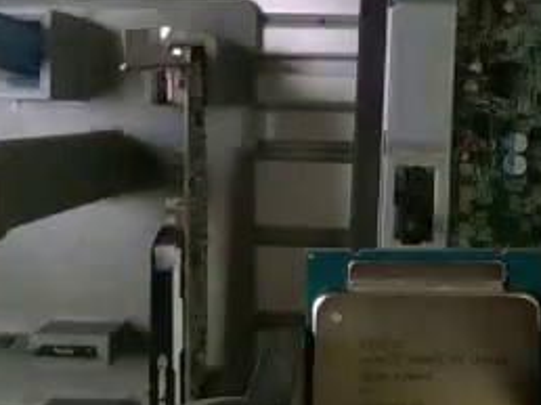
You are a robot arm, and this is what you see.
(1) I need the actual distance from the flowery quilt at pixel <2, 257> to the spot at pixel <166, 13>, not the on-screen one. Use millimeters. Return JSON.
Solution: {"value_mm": null}
